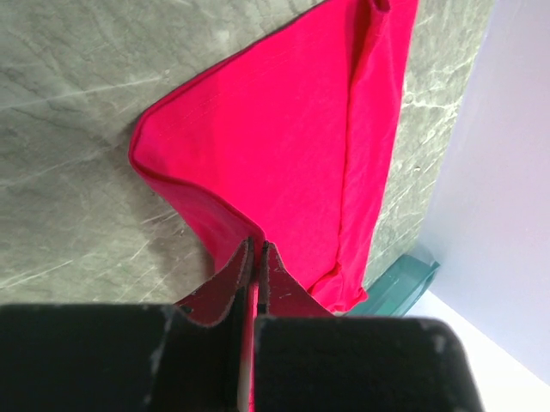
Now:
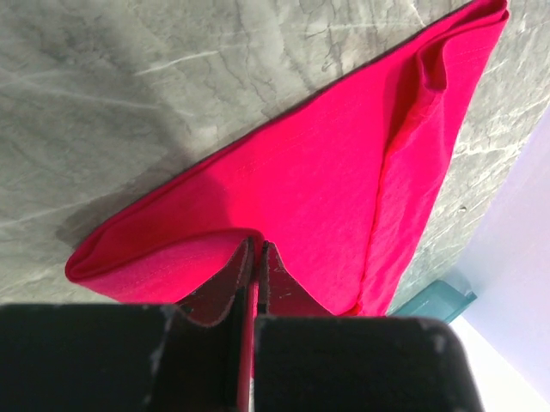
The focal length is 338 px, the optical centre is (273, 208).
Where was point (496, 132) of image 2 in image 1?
[434, 87]
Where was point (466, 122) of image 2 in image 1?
[410, 70]
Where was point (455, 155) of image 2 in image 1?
[404, 104]
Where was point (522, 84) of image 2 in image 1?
[448, 42]
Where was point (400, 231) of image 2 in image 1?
[368, 178]
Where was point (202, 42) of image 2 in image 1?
out of view
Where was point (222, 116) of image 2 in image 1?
[233, 23]
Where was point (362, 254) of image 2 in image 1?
[338, 200]
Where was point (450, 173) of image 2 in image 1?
[403, 124]
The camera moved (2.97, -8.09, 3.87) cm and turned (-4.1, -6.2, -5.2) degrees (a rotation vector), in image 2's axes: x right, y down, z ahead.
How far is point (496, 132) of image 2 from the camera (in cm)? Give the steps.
In image 1: (434, 87)
Lens distortion: small
Without the rotation = (434, 87) rotated by (4.1, 6.2, 5.2) degrees = (500, 69)
Disparity in y = 69 - 132 = -63 px
Pixels from centre = 69 - 208 = -139 px
Depth = (focal length * move down - pixels from centre * move ahead) / disparity = (338 * (-8.09) - (-139) * 3.87) / (-63) = (-2734.42 - (-537.93)) / (-63) = -2196.49 / (-63) = 34.9 cm
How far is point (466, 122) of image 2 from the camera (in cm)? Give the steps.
In image 1: (410, 70)
Lens distortion: small
Without the rotation = (410, 70) rotated by (4.1, 6.2, 5.2) degrees = (475, 48)
Disparity in y = 48 - 122 = -74 px
Pixels from centre = 48 - 208 = -160 px
Depth = (focal length * move down - pixels from centre * move ahead) / disparity = (338 * (-8.09) - (-160) * 3.87) / (-74) = (-2734.42 - (-619.2)) / (-74) = -2115.22 / (-74) = 28.6 cm
